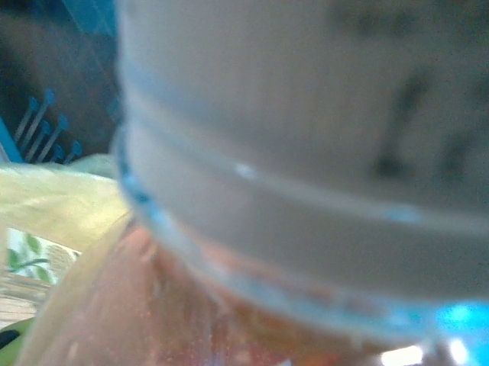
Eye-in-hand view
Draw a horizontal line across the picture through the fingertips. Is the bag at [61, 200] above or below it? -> Above
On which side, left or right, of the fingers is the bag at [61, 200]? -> Left
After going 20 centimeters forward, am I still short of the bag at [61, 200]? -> No
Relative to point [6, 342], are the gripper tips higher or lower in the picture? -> Higher
